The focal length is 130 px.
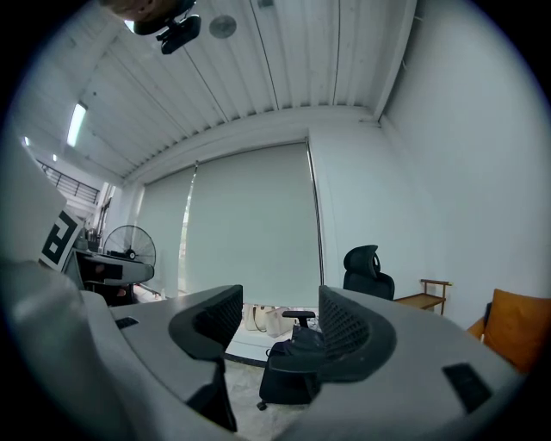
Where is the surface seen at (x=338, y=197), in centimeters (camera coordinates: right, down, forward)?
(61.1, -24.0, 122.7)

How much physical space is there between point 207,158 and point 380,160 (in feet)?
8.58

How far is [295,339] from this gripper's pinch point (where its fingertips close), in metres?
0.92

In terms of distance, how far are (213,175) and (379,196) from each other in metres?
2.29

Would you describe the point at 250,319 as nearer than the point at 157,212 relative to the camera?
Yes

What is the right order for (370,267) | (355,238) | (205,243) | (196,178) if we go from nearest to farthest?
1. (370,267)
2. (355,238)
3. (205,243)
4. (196,178)

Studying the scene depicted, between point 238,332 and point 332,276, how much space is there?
1121 mm

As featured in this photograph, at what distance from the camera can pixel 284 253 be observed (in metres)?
1.40

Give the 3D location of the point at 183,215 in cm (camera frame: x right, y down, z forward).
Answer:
(-149.2, -9.3, 180.0)

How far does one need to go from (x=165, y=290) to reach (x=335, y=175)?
113.80 inches

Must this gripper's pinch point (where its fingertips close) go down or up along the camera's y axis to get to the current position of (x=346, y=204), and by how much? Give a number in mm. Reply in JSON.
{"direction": "up", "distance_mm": 222}

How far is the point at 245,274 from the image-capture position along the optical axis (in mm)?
1410

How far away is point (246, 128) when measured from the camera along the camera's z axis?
1666 millimetres

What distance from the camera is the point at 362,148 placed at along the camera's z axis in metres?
1.35

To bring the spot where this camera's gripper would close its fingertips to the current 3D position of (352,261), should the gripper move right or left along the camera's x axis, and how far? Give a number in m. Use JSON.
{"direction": "right", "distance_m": 0.518}

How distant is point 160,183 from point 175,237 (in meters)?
1.47

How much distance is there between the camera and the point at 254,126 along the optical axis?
1.65 m

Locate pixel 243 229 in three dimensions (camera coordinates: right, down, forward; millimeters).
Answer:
(-425, 98, 1556)

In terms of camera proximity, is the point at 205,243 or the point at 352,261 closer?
the point at 352,261

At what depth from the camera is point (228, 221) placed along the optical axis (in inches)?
63.74

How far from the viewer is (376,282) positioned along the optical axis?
551 mm

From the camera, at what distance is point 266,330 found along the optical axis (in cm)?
108.8

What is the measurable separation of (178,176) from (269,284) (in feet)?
8.30

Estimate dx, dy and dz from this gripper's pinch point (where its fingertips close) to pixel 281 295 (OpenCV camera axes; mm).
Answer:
(49, 732, 1176)

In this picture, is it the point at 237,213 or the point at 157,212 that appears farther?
the point at 157,212

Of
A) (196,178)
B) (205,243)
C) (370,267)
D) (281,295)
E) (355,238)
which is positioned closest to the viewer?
(370,267)

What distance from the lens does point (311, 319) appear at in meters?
1.11
